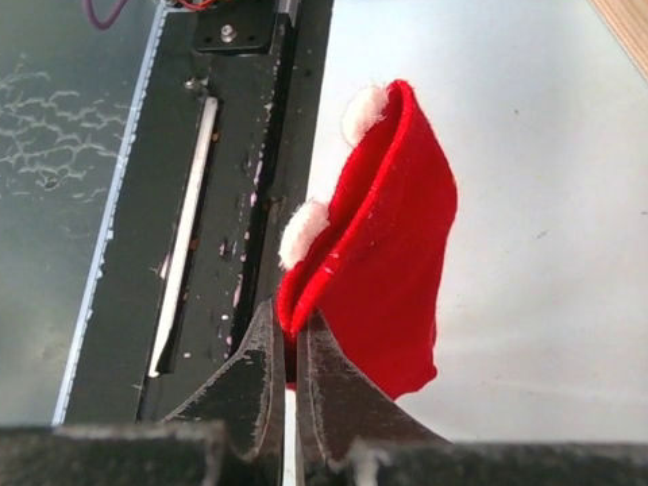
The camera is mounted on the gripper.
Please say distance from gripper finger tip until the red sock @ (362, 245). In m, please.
About 0.033 meters
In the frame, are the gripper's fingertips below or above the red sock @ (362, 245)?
Below
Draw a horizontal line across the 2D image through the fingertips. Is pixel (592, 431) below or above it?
Below
